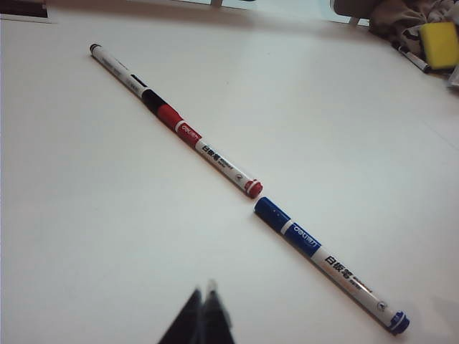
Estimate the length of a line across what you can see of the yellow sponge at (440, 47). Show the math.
Physical span ≈ 10.2 cm
Opposite edges: (436, 23), (445, 67)
Apparent span = √((445 - 436)² + (67 - 23)²) = 45 px
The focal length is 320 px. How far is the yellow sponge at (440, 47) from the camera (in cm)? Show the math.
Distance = focal length × physical span / apparent span = 320 × 10.2 / 45 = 72.5 cm
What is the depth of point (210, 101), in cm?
40.9
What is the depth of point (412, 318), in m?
0.252
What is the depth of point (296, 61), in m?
0.581
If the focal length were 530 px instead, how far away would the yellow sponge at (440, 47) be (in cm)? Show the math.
Distance = focal length × physical span / apparent span = 530 × 10.2 / 45 = 120.1 cm
